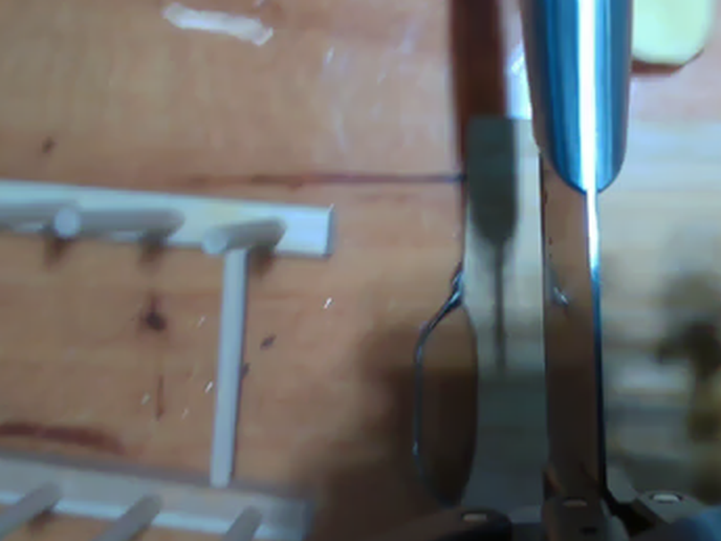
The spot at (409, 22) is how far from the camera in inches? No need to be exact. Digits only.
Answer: 15
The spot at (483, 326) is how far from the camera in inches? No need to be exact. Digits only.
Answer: 15
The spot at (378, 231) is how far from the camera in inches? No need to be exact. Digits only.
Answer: 16
